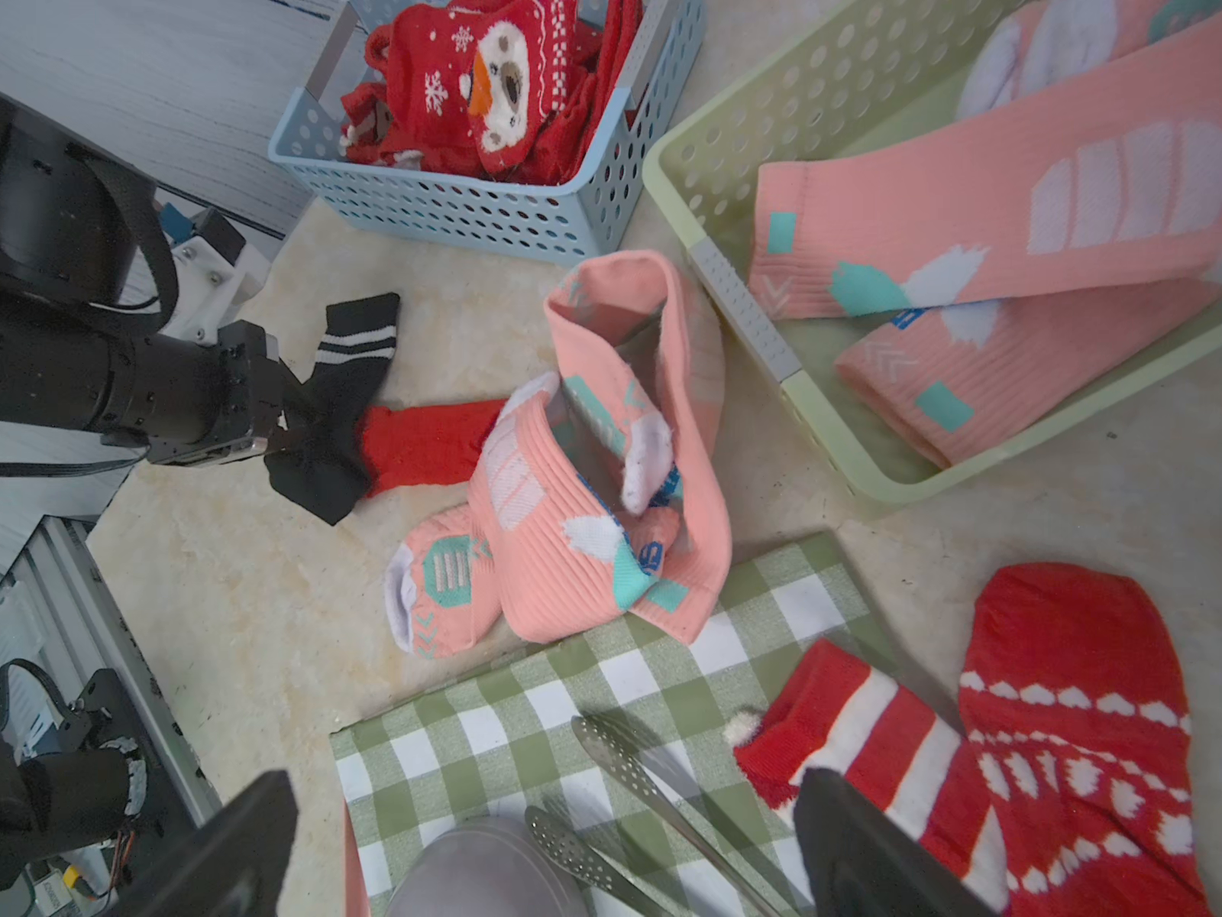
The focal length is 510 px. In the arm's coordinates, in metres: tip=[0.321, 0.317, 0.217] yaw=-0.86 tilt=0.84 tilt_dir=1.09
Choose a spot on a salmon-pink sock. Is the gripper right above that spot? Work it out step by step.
Salmon-pink sock: at (1121, 179)
Spot straight below the gripper: (693, 706)
Gap right in the picture ≈ 0.190 m
Gap up in the picture ≈ 0.196 m
Picture right, in the arm's axes = (cos(yaw), sin(yaw)) = (cos(-0.86), sin(-0.86)) = (0.652, -0.758)
Picture up, in the arm's axes = (-sin(yaw), cos(yaw)) = (0.758, 0.652)
Move = gap right × picture right + gap up × picture up = 0.190 × (0.652, -0.758) + 0.196 × (0.758, 0.652) = (0.272, -0.016) m
New position = tip + move = (0.321, 0.317) + (0.272, -0.016) = (0.593, 0.301) m
Length of the move = √(0.272² + (-0.016)²) = 0.272 m
Lined up (within 0.02 m)? 0.272 ≥ 0.02, so no
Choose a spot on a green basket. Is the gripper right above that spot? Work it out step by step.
Green basket: at (861, 84)
Spot straight below the gripper: (693, 706)
Gap right in the picture ≈ 0.115 m
Gap up in the picture ≈ 0.297 m
Picture right, in the arm's axes = (cos(yaw), sin(yaw)) = (cos(-0.86), sin(-0.86)) = (0.652, -0.758)
Picture up, in the arm's axes = (-sin(yaw), cos(yaw)) = (0.758, 0.652)
Move = gap right × picture right + gap up × picture up = 0.115 × (0.652, -0.758) + 0.297 × (0.758, 0.652) = (0.300, 0.106) m
New position = tip + move = (0.321, 0.317) + (0.300, 0.106) = (0.621, 0.423) m
Length of the move = √(0.300² + 0.106²) = 0.318 m
Lined up (within 0.02 m)? 0.318 ≥ 0.02, so no
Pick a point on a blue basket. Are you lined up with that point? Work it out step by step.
Blue basket: at (561, 224)
Spot straight below the gripper: (693, 706)
Gap right in the picture ≈ -0.053 m
Gap up in the picture ≈ 0.258 m
Picture right, in the arm's axes = (cos(yaw), sin(yaw)) = (cos(-0.86), sin(-0.86)) = (0.652, -0.758)
Picture up, in the arm's axes = (-sin(yaw), cos(yaw)) = (0.758, 0.652)
Move = gap right × picture right + gap up × picture up = -0.053 × (0.652, -0.758) + 0.258 × (0.758, 0.652) = (0.161, 0.208) m
New position = tip + move = (0.321, 0.317) + (0.161, 0.208) = (0.482, 0.525) m
Length of the move = √(0.161² + 0.208²) = 0.263 m
Lined up (within 0.02 m)? 0.263 ≥ 0.02, so no
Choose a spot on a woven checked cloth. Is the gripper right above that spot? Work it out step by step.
Woven checked cloth: at (475, 750)
Spot straight below the gripper: (693, 706)
Gap right in the picture ≈ -0.128 m
Gap up in the picture ≈ -0.027 m
Picture right, in the arm's axes = (cos(yaw), sin(yaw)) = (cos(-0.86), sin(-0.86)) = (0.652, -0.758)
Picture up, in the arm's axes = (-sin(yaw), cos(yaw)) = (0.758, 0.652)
Move = gap right × picture right + gap up × picture up = -0.128 × (0.652, -0.758) + (-0.027) × (0.758, 0.652) = (-0.104, 0.079) m
New position = tip + move = (0.321, 0.317) + (-0.104, 0.079) = (0.217, 0.396) m
Length of the move = √((-0.104)² + 0.079²) = 0.131 m
Lined up (within 0.02 m)? 0.131 ≥ 0.02, so no
